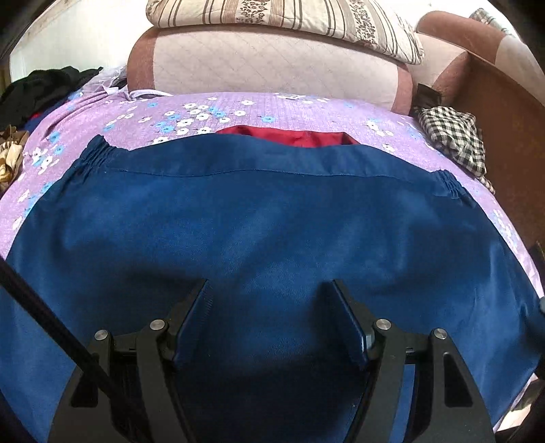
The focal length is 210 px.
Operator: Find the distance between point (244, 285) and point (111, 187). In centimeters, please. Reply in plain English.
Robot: Just about 13.5 centimetres.
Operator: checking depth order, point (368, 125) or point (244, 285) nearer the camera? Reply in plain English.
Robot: It's point (244, 285).
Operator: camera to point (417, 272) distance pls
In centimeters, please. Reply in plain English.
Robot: Somewhere near 12.0 centimetres.
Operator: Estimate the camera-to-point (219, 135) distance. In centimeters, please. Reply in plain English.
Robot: 18.5 centimetres or so.
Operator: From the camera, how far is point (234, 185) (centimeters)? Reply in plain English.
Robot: Close to 14.8 centimetres.
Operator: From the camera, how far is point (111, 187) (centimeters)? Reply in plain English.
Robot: Looks like 13.2 centimetres.
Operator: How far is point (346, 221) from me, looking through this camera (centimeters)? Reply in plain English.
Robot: I'd say 13.7 centimetres.
